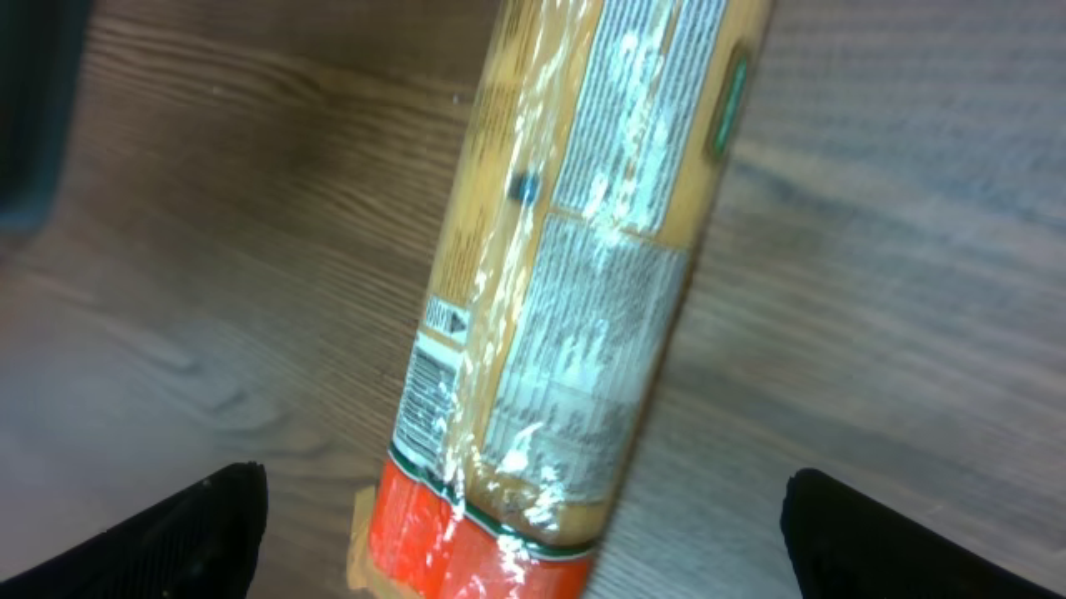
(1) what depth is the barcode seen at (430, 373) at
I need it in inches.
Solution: 7.4 inches
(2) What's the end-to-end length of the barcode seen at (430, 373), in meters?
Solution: 0.044 meters
